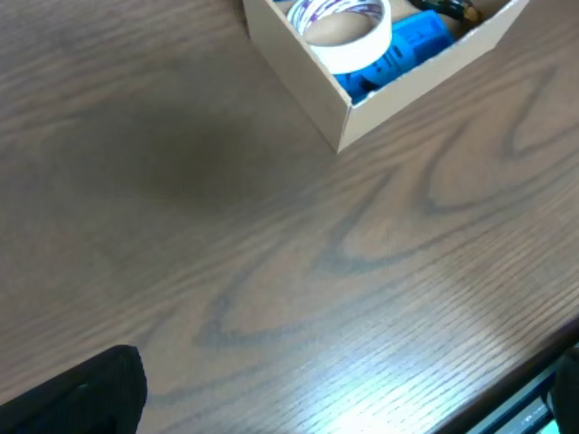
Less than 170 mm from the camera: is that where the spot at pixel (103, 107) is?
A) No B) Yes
A
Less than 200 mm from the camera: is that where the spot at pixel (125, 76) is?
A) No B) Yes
A
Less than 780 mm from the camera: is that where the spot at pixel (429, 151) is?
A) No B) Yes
B
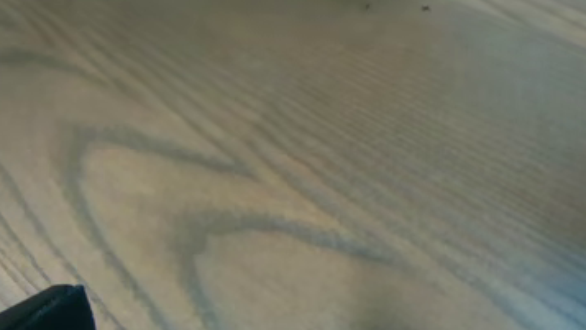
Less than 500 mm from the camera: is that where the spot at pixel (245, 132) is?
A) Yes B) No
A
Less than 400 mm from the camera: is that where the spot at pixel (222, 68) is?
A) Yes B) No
A
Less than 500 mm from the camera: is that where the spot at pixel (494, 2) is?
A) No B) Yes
B
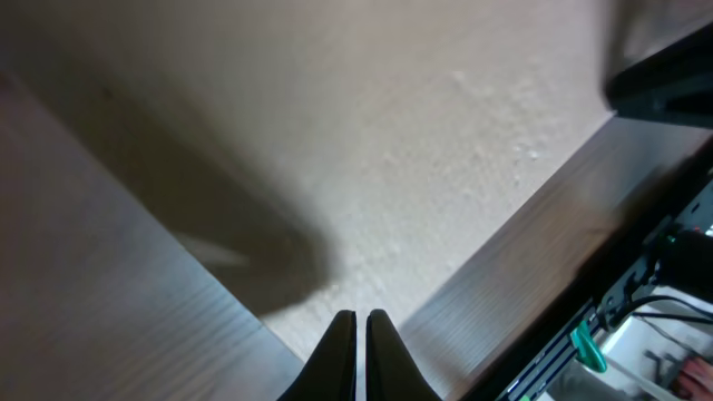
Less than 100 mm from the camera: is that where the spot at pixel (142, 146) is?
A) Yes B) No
B
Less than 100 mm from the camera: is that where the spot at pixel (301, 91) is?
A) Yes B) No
B
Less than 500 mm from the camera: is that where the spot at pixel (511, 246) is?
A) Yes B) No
A
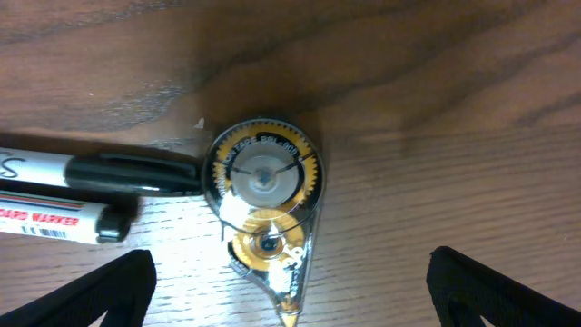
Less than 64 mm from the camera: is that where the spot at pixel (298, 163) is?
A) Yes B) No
B
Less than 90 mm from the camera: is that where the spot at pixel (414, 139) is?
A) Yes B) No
B
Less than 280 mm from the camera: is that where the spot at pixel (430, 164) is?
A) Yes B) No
A
